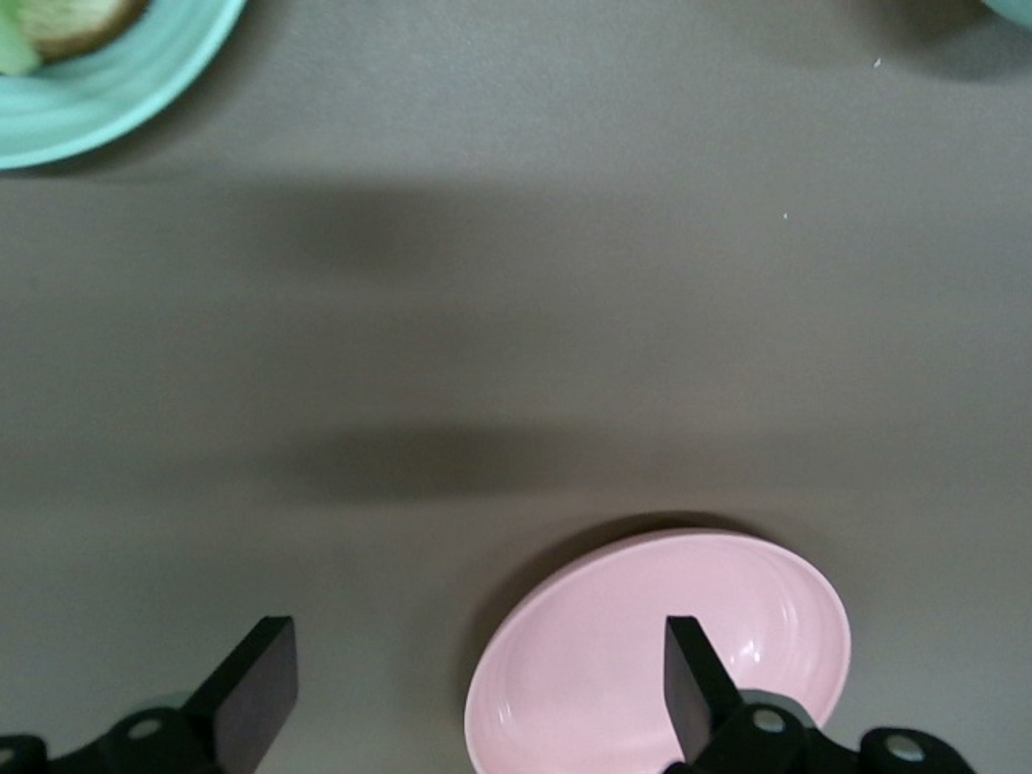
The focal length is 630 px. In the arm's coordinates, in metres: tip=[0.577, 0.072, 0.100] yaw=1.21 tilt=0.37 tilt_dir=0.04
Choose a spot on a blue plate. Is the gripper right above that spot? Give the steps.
Blue plate: at (81, 104)
Where the gripper would land: (456, 439)
Offset right in the picture: about -0.106 m
Offset up in the picture: about 0.130 m
Picture right, in the arm's axes = (cos(yaw), sin(yaw)) = (cos(1.21), sin(1.21)) = (0.353, 0.936)
Picture up, in the arm's axes = (-sin(yaw), cos(yaw)) = (-0.936, 0.353)
Move = offset right * picture right + offset up * picture up = -0.106 * (0.353, 0.936) + 0.130 * (-0.936, 0.353) = (-0.159, -0.053) m
Goal = tip + move = (0.577, 0.072) + (-0.159, -0.053) = (0.418, 0.019) m
Length of the move = sqrt((-0.159)^2 + (-0.053)^2) = 0.168 m
Lined up (within 0.02 m)? 0.168 >= 0.02, so no
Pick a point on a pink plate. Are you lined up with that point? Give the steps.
Pink plate: at (565, 700)
Where the gripper would land: (456, 439)
Offset right in the picture: about 0.046 m
Offset up in the picture: about -0.157 m
Picture right, in the arm's axes = (cos(yaw), sin(yaw)) = (cos(1.21), sin(1.21)) = (0.353, 0.936)
Picture up, in the arm's axes = (-sin(yaw), cos(yaw)) = (-0.936, 0.353)
Move = offset right * picture right + offset up * picture up = 0.046 * (0.353, 0.936) + (-0.157) * (-0.936, 0.353) = (0.163, -0.012) m
Goal = tip + move = (0.577, 0.072) + (0.163, -0.012) = (0.740, 0.060) m
Length of the move = sqrt(0.163^2 + (-0.012)^2) = 0.163 m
Lined up (within 0.02 m)? 0.163 >= 0.02, so no
